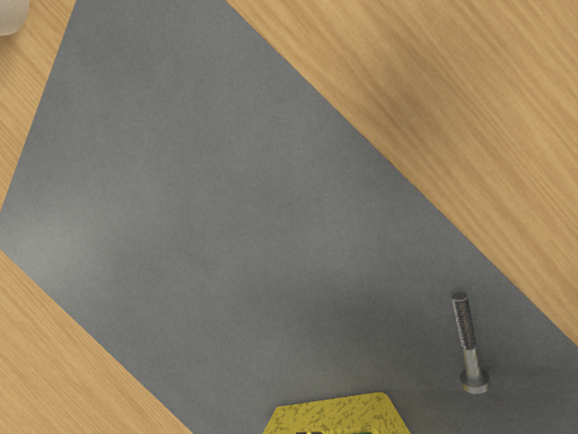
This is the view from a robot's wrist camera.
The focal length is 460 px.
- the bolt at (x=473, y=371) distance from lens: 0.182 meters
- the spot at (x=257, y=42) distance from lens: 0.168 meters
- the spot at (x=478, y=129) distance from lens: 0.151 meters
